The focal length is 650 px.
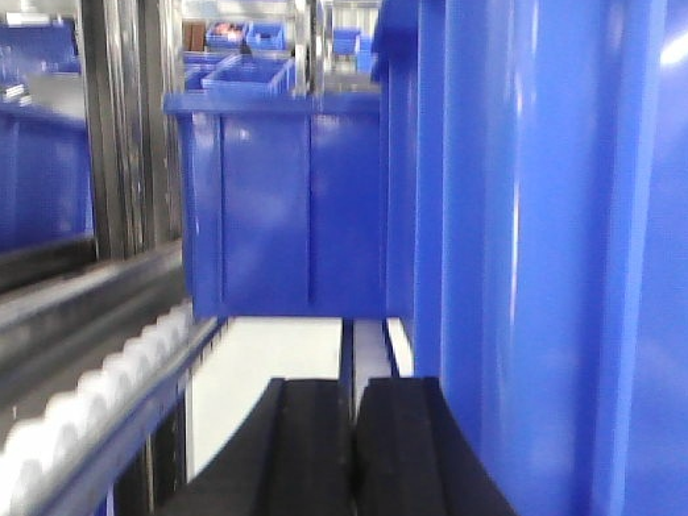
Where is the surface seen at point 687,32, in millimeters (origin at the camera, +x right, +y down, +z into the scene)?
(77, -51, 146)

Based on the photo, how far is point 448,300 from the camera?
0.648 feet

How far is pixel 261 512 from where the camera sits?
0.252ft

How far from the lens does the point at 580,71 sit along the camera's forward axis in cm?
14.8

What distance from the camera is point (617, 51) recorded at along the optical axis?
5.69 inches

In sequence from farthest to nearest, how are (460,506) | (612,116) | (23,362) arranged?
1. (23,362)
2. (612,116)
3. (460,506)

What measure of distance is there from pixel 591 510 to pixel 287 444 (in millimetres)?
115

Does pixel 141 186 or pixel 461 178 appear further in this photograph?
pixel 141 186

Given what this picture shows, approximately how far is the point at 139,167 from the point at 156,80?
0.396 feet

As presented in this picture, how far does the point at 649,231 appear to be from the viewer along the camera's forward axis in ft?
0.52

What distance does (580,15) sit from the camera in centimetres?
14.4

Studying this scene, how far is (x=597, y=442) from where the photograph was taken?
6.62 inches

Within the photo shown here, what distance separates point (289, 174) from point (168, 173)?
405 mm

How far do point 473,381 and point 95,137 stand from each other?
0.74 m

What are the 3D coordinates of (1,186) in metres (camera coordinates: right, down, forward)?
(-0.384, -0.081, 0.730)

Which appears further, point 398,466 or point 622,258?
point 622,258

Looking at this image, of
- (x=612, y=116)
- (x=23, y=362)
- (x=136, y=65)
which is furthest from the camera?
(x=136, y=65)

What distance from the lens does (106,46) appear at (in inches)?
31.67

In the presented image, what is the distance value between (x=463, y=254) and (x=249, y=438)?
11.7 cm

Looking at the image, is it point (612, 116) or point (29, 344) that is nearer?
point (612, 116)

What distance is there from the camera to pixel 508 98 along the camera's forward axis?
15.7cm

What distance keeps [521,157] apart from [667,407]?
78 millimetres

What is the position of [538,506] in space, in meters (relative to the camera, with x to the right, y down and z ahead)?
(0.051, 0.065, 0.174)
